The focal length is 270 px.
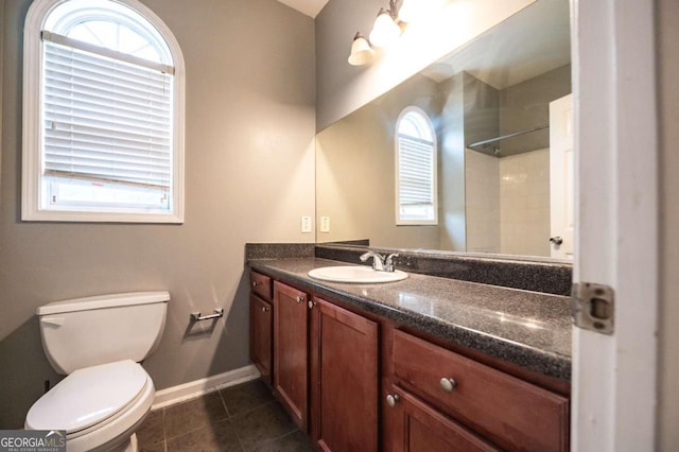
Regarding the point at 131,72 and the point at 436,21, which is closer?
the point at 436,21

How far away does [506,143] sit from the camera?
1.49 meters

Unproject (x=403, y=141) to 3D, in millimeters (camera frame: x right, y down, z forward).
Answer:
(444, -583, 1855)

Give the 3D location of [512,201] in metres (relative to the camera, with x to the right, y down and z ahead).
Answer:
(0.90, -0.13, 1.40)

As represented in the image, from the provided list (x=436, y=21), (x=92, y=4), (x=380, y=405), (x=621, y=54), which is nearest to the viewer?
(x=621, y=54)

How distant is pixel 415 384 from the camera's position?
698mm

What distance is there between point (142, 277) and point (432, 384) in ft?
5.29

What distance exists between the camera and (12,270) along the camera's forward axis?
1.26 metres

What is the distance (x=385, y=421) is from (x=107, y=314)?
1.38 metres

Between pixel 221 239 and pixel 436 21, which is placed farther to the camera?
pixel 221 239

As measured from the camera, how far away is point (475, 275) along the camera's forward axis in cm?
106

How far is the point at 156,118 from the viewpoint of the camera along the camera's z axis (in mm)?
1613

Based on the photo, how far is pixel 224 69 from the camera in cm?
179

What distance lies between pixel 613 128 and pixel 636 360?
0.26 meters

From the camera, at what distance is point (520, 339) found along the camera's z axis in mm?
513

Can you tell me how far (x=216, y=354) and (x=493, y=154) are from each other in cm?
215

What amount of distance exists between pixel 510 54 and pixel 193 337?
2.33 m

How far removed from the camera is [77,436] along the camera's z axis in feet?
2.83

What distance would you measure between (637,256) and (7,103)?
2185 mm

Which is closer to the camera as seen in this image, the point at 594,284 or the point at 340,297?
the point at 594,284

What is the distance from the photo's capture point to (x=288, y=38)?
204 cm

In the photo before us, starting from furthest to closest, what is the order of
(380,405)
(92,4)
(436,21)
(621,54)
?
(92,4) > (436,21) > (380,405) > (621,54)

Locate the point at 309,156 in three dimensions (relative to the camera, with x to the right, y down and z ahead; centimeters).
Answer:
(-24, -55, 213)
